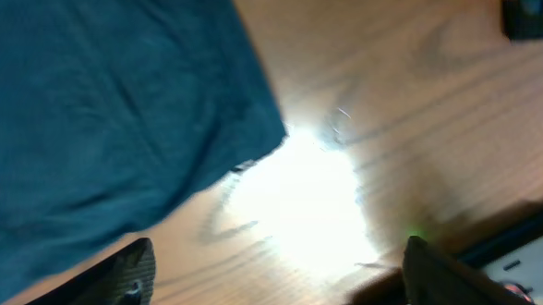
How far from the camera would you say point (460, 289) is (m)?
It's 0.075 m away.
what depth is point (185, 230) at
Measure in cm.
27.0 cm, roughly.
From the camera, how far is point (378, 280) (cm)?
The depth is 30.3 cm.
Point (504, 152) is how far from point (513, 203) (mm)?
Estimated: 59 mm.
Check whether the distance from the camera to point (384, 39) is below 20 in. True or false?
true
